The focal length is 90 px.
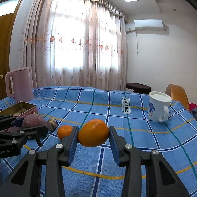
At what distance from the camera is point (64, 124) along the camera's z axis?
278 millimetres

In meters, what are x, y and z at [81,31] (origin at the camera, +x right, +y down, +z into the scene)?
(-0.261, -1.122, 1.224)

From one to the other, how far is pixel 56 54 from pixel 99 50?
2.800 ft

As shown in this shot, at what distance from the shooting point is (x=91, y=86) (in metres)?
1.668

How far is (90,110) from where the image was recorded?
0.380 m

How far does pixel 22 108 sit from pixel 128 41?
2797mm

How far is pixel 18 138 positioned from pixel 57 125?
0.182m

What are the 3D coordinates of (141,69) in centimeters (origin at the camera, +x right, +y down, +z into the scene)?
(115.2, -78.1, 221.9)

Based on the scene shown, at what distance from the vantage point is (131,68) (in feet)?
7.825

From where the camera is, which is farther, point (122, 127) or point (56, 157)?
point (122, 127)

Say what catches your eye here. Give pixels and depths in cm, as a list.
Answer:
- orange [93,132]: 9.8 cm

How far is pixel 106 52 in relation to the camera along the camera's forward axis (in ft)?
5.861

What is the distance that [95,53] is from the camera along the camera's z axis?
155.3 centimetres

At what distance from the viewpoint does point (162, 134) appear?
231 mm

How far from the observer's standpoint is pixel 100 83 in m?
1.835

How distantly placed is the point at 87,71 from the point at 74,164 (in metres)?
1.470

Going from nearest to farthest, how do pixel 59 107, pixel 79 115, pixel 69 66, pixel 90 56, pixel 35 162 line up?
pixel 35 162
pixel 79 115
pixel 59 107
pixel 69 66
pixel 90 56

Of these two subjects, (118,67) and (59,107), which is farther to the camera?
(118,67)
